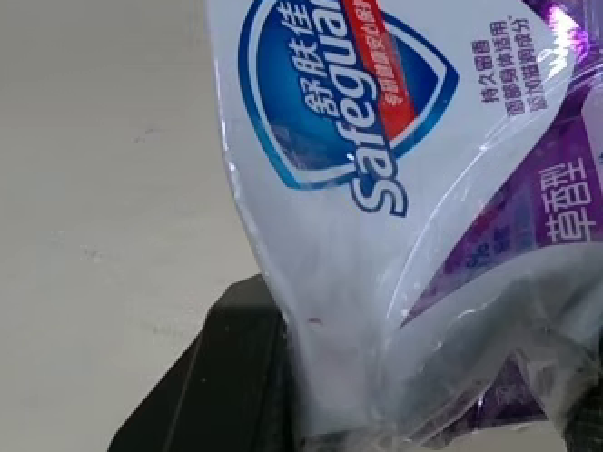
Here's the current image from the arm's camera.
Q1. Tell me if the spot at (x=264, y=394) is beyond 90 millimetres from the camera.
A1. no

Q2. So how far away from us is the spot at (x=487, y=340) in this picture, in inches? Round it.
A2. 3 inches

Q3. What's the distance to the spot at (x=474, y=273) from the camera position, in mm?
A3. 76 millimetres

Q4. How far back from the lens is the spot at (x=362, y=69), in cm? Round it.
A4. 9 centimetres

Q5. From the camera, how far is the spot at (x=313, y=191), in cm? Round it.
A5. 8 centimetres

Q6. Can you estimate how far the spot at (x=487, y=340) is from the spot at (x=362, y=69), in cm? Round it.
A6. 4 centimetres

